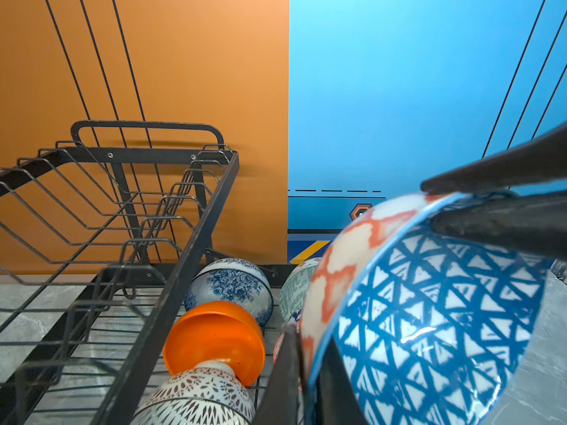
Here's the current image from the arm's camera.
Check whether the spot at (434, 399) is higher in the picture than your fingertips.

no

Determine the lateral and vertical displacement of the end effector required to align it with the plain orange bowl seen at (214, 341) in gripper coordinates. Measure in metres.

left: 0.105m, then down: 0.182m

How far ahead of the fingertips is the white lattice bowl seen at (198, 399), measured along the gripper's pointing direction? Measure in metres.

0.055m

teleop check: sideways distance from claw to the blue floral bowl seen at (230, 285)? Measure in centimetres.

left: 9.9cm

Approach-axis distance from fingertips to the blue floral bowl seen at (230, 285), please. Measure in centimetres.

18.6cm

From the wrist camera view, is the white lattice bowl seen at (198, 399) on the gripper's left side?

yes

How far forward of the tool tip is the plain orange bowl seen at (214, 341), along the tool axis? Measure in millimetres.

128mm

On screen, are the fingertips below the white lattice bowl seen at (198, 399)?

no

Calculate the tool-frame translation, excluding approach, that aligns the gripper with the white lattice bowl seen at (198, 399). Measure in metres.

left: 0.088m, then down: 0.145m

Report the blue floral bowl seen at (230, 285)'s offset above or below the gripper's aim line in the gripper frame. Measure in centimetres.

down: 16.1cm

